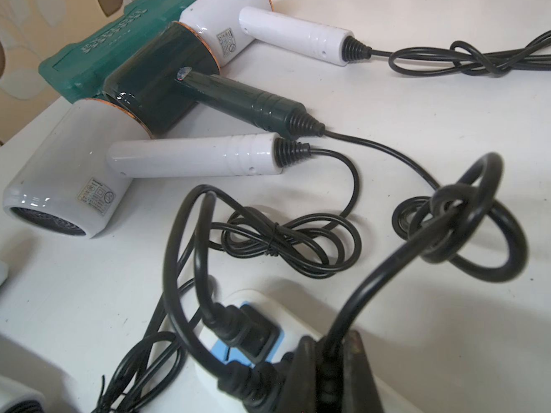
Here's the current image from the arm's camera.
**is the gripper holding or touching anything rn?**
can't tell, no gripper clearly visible

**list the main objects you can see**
hair dryers, black cords, plugs, power strip, green box, white table

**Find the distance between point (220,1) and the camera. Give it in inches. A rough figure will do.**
14

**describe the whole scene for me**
Several white and dark green hair dryers lie on a white tabletop, with a teal-green box behind them. Their black cords are looped and knotted across the table. In the foreground, black plugs are in a white and blue power strip.

